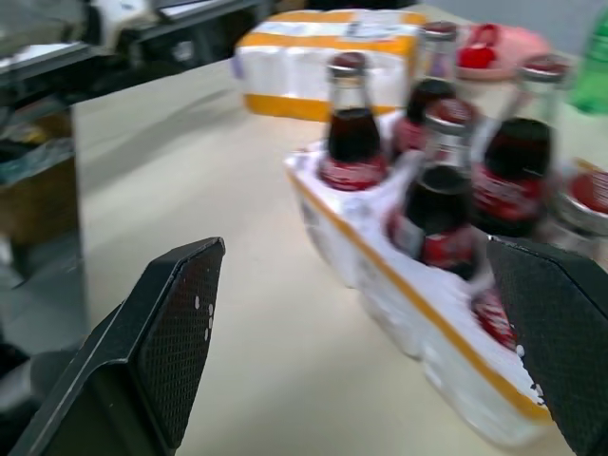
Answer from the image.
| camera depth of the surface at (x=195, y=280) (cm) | 7.9 |
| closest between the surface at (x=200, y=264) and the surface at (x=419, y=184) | surface at (x=200, y=264) |
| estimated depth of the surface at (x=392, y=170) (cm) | 31.7 |
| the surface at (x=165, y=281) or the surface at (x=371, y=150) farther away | surface at (x=371, y=150) |
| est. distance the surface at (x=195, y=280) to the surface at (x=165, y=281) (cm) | 1.0 |
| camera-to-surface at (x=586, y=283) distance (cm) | 6.7 |
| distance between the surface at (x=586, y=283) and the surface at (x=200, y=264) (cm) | 7.5 |
